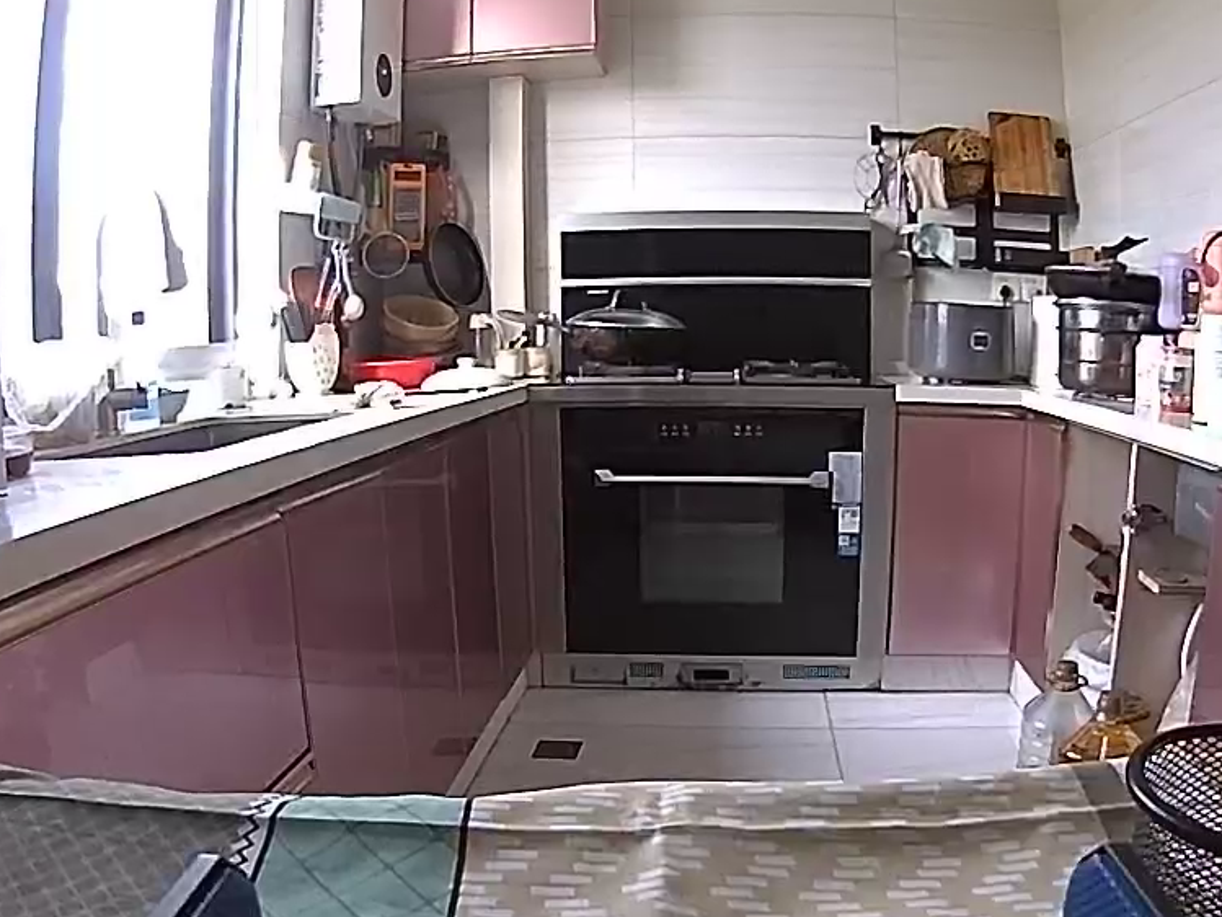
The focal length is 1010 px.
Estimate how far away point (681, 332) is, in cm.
266.7
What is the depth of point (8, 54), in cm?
128.1
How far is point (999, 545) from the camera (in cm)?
245.6
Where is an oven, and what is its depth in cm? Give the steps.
Location: (721, 516)
Edges: (549, 531), (888, 537)
Span in pixels = √((888 − 549)² + (537 − 531)²) = 339 px
Physical span ≈ 84.2 cm
Depth = focal length × physical span ÷ span in pixels = 1010 × 84.2 ÷ 339 = 250.9 cm
